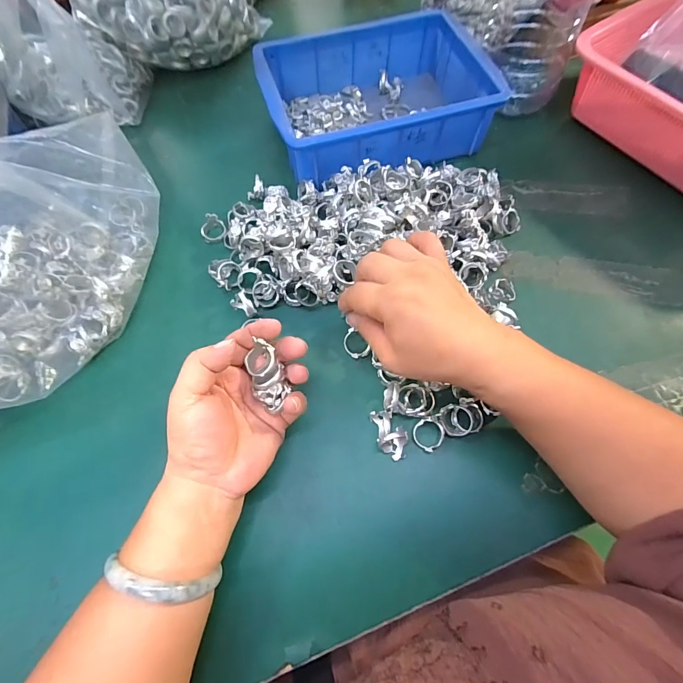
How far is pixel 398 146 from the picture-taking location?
399mm

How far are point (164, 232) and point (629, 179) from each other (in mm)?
521

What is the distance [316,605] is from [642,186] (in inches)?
20.75

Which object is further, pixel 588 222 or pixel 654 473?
pixel 588 222

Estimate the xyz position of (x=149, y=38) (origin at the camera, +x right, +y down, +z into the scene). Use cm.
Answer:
(-22.6, -35.7, 43.5)

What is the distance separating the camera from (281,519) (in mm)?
278

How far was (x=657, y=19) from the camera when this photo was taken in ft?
1.347

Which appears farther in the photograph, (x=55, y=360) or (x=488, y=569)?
(x=55, y=360)

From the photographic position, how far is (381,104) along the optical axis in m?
0.471

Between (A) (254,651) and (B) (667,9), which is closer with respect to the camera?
(A) (254,651)

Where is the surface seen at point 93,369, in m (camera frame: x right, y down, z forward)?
(-0.225, 0.025, 0.334)

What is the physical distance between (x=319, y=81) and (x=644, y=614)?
0.578 metres

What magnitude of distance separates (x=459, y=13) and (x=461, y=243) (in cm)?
31.5

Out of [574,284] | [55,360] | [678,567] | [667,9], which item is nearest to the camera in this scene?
[678,567]

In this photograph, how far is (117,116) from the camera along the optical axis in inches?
17.76

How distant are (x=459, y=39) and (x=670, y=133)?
243mm

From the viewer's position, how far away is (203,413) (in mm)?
226

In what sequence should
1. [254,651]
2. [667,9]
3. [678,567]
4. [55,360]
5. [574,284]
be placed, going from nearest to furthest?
[678,567] → [254,651] → [55,360] → [574,284] → [667,9]

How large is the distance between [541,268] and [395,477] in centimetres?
25.5

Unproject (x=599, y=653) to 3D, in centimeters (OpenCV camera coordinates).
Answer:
(12.0, 14.5, 17.2)

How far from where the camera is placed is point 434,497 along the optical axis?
292mm

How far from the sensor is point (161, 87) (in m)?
0.498

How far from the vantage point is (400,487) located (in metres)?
0.294
